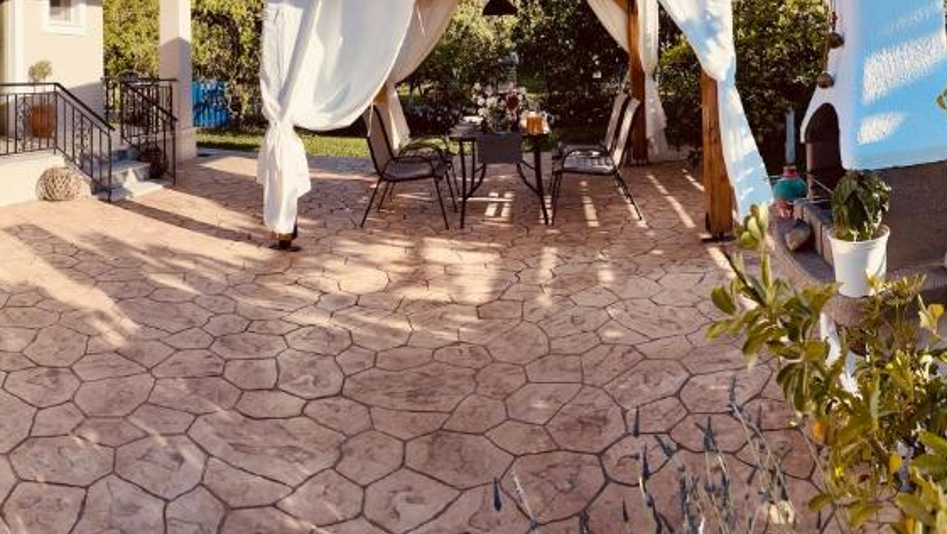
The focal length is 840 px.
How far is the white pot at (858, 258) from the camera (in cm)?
342.0
